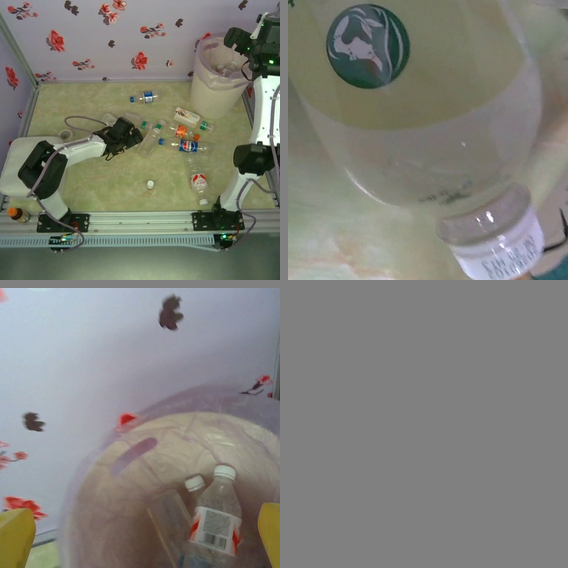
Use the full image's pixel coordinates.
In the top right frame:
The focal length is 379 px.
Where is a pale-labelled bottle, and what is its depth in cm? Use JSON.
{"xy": [410, 78], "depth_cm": 7.8}
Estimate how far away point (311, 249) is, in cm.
13.0
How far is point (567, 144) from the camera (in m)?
0.180
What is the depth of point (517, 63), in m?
0.089
